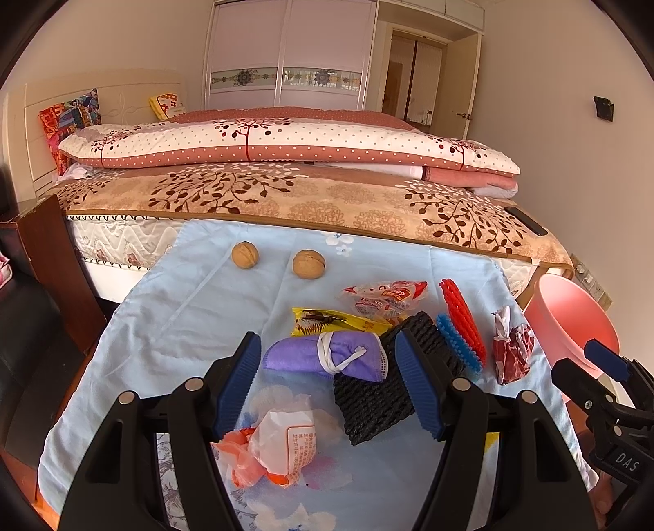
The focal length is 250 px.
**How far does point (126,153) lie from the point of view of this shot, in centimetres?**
58.2 cm

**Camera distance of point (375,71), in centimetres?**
228.6 cm

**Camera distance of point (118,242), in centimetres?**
51.1 cm

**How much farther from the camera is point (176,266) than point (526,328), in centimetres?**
6.9 cm

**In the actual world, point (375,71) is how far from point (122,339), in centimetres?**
331.1 cm

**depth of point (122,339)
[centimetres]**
18.5 cm

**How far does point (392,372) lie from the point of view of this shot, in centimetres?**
16.8 cm

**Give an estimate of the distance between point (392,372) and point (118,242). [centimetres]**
72.5 cm

